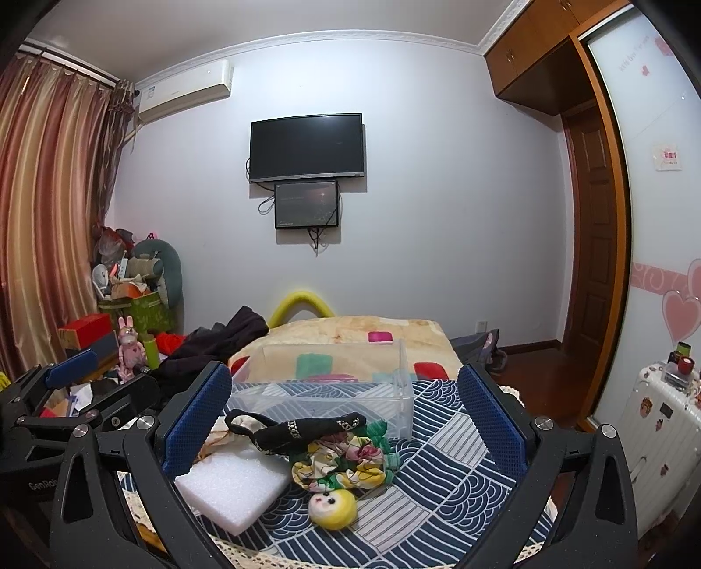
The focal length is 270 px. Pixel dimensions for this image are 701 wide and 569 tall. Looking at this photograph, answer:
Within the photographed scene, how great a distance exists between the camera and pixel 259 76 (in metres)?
1.419

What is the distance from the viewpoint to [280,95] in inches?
57.44

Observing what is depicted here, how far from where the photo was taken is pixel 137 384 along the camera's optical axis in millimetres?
105

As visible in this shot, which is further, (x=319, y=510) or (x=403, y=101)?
(x=403, y=101)

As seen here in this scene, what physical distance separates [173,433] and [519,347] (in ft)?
7.580

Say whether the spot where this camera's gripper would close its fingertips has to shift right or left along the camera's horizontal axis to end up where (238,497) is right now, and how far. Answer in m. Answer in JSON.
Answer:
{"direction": "left", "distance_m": 0.097}

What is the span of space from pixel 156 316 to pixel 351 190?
1.505 metres

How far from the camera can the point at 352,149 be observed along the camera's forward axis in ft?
4.877

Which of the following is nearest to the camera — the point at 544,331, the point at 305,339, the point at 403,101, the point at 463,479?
the point at 463,479

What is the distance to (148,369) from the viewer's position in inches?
34.67

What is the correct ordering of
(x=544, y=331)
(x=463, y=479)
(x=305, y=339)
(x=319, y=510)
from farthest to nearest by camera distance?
(x=544, y=331), (x=305, y=339), (x=463, y=479), (x=319, y=510)

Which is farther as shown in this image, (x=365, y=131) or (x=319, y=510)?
(x=365, y=131)

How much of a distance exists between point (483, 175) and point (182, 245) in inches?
84.77

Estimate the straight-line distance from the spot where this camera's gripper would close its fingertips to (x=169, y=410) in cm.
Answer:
8.3

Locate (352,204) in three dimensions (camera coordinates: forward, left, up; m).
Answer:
(1.620, -0.059, 0.541)

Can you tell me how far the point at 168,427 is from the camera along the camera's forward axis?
0.209 feet

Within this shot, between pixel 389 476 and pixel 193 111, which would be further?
pixel 193 111

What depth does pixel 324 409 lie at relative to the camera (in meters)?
0.313

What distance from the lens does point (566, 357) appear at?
1.613 metres

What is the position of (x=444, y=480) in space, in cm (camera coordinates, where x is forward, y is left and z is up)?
(23.3, -11.4, -21.2)

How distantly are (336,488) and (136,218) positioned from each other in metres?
2.285

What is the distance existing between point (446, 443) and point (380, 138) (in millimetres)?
1711

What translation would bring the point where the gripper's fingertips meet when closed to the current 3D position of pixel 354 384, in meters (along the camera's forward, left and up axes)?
(0.324, -0.018, -0.125)

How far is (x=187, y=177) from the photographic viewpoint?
157.4 cm

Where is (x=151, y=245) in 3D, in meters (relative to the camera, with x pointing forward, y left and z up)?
(1.567, 1.369, 0.330)

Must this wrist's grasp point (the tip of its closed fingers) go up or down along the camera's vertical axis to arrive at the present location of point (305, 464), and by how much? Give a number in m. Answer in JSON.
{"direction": "down", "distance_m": 0.139}

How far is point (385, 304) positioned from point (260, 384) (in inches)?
53.76
